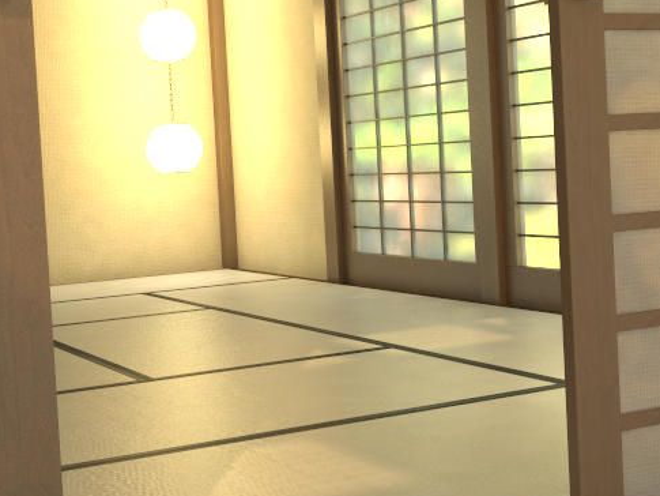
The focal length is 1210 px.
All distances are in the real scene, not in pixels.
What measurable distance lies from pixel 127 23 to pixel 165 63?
14.6 inches

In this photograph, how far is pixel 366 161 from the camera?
6.82 metres

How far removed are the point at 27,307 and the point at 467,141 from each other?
4457 millimetres

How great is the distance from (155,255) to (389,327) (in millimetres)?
3371

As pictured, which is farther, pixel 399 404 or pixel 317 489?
pixel 399 404

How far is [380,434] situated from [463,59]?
10.3 ft

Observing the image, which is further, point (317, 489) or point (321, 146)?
point (321, 146)

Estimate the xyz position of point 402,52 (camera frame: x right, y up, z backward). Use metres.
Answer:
(0.38, 1.03, -6.39)

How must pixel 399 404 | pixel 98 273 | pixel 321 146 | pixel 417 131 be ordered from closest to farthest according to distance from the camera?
pixel 399 404 < pixel 417 131 < pixel 321 146 < pixel 98 273

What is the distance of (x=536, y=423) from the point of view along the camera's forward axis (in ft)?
10.7

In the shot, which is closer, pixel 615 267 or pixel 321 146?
pixel 615 267

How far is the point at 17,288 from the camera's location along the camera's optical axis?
5.46ft

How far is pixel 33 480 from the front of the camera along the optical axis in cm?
169

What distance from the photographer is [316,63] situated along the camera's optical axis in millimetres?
7077

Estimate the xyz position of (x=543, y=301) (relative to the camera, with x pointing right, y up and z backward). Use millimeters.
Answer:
(960, -241, -5525)

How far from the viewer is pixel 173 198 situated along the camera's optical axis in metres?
8.21

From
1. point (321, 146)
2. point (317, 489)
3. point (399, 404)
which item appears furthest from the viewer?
point (321, 146)

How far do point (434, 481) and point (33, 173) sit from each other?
4.54ft

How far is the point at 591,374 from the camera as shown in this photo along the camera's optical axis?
7.15 feet

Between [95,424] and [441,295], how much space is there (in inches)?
120

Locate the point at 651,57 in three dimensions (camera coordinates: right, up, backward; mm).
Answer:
(585, 347, -2235)

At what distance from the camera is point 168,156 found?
747 cm

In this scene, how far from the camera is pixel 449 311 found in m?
5.56
